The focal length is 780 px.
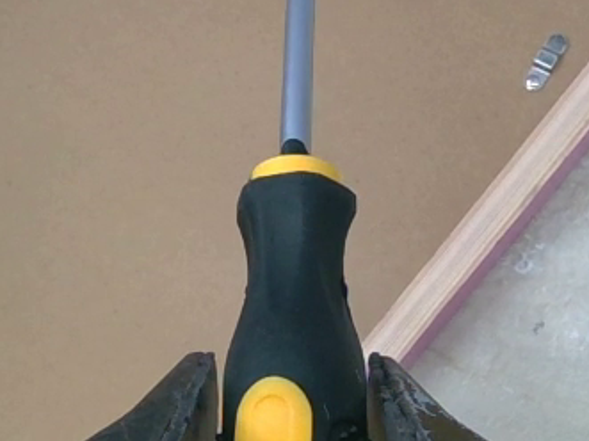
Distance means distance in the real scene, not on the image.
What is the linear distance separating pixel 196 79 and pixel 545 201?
0.163m

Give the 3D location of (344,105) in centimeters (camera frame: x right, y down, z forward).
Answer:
(2.1, -4.8, 32.6)

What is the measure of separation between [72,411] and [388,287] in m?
0.156

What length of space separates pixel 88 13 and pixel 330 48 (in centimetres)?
13.3

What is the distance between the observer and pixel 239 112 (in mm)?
341

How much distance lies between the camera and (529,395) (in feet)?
0.908

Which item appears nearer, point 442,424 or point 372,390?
point 442,424

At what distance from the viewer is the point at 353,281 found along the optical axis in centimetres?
30.7

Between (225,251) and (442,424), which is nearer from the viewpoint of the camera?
(442,424)

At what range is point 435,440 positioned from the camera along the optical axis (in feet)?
0.314

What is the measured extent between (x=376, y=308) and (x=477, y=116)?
85mm

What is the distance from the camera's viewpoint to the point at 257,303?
0.124 meters

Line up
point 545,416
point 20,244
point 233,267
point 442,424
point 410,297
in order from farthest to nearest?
point 20,244, point 233,267, point 410,297, point 545,416, point 442,424

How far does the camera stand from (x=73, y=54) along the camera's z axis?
0.387 m

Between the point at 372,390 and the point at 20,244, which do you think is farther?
the point at 20,244

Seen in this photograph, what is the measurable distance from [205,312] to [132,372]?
0.144 ft

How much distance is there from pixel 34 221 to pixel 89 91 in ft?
0.224

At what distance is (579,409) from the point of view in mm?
269

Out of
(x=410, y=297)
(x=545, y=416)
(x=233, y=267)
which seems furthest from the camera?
(x=233, y=267)

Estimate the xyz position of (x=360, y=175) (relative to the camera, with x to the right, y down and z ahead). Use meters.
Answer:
(0.027, -0.018, 0.317)

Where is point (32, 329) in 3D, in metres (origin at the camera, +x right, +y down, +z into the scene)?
(-0.123, 0.052, 0.363)

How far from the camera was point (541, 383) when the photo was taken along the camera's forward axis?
27.6cm

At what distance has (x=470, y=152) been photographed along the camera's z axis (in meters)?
0.302
